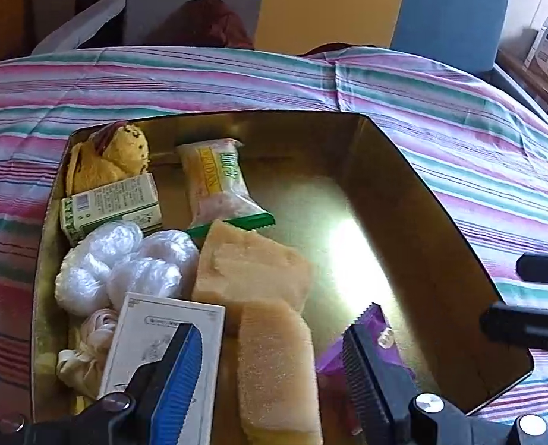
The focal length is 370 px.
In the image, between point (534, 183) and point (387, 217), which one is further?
point (534, 183)

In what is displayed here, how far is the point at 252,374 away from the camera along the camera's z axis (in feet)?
0.511

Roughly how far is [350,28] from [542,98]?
2.262ft

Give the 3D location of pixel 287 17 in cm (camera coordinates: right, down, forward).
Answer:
(3.7, -55.8, 88.3)

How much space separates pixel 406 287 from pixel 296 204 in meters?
0.116

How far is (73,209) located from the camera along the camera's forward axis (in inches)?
9.05

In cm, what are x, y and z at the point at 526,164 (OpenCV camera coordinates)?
(41.9, -10.0, 49.8)

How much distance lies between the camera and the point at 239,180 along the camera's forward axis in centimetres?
28.3

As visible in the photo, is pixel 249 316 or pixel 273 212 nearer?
pixel 249 316

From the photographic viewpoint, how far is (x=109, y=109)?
378 millimetres

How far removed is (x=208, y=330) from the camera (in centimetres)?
16.6

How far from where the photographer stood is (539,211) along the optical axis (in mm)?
415

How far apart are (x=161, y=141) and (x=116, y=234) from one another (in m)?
0.123

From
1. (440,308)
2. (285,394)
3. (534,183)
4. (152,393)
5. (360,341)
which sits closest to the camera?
(152,393)

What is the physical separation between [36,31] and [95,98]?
44.60 inches

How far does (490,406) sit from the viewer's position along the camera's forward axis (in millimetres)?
206

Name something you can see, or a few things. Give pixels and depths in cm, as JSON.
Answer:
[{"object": "gold tray", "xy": [405, 200], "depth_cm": 29.9}]

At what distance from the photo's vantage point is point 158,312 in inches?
6.61
